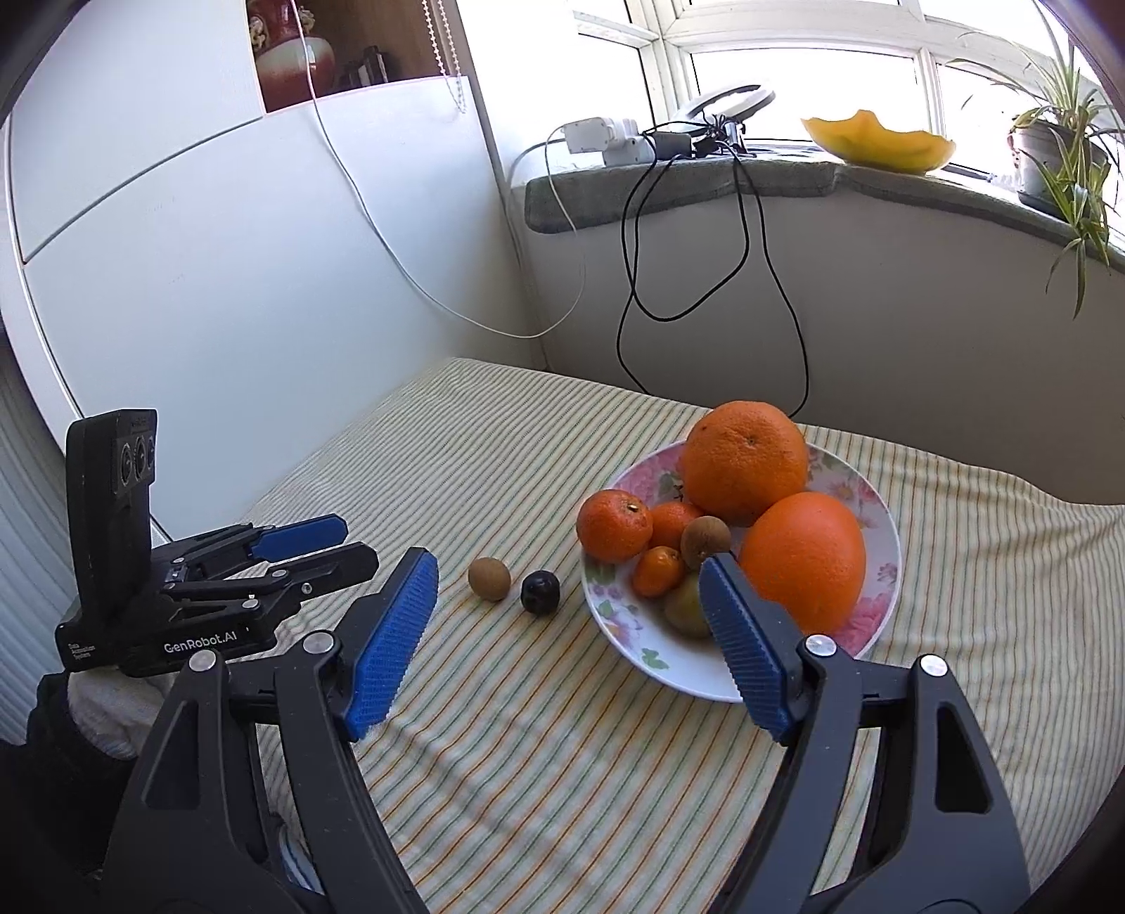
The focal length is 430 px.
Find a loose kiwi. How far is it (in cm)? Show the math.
Pixel: (488, 579)
Endpoints: (466, 572), (511, 585)
Size in the image = sqrt((511 - 466)^2 + (585 - 572)^2) = 47 px
Actual size: about 2.8 cm
Depth = focal length * actual size / size in the image = 430 * 2.8 / 47 = 25.6 cm
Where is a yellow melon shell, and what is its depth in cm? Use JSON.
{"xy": [878, 143], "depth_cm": 25.0}
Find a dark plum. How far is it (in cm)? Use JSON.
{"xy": [539, 593], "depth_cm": 22.9}
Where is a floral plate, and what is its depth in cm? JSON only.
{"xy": [882, 555], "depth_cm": 17.6}
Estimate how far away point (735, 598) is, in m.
0.088
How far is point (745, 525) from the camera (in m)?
0.220
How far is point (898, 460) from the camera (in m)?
0.250
